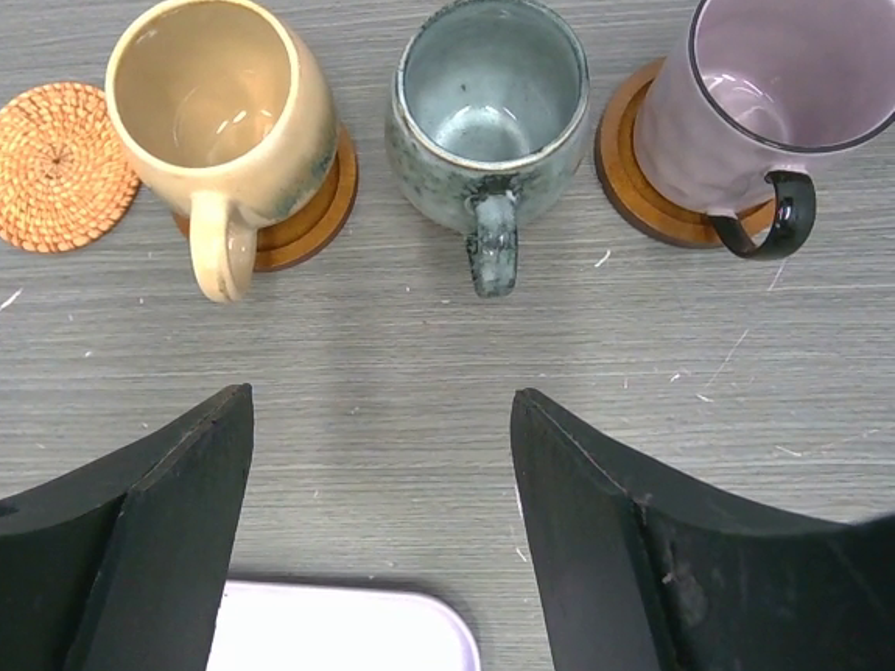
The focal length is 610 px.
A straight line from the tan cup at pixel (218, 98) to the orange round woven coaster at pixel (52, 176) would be 12.3cm long.
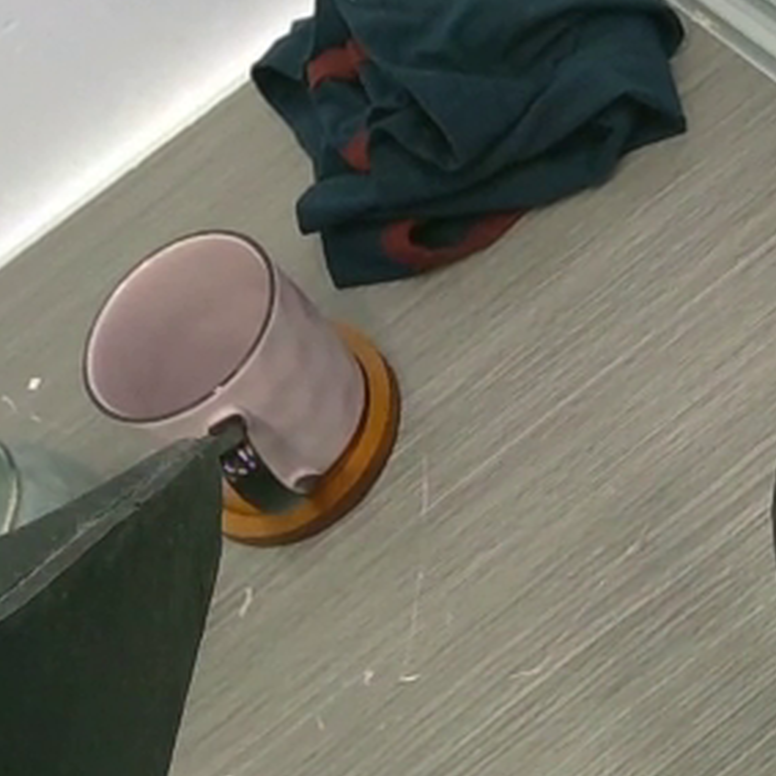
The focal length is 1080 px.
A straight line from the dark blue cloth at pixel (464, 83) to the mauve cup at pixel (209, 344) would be 15.8cm long.
